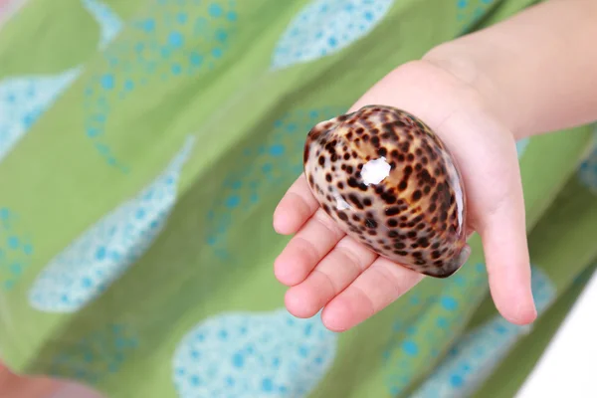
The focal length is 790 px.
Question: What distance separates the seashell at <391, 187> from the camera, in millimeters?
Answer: I'd say 274 millimeters.

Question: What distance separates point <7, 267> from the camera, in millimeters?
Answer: I'd say 360 millimeters.

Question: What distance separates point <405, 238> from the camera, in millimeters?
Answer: I'd say 281 millimeters.

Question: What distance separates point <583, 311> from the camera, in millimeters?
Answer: I'd say 337 millimeters.

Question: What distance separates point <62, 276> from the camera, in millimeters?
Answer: I'd say 354 millimeters.

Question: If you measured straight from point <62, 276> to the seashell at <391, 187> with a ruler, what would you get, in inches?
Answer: Somewhere around 6.5 inches.

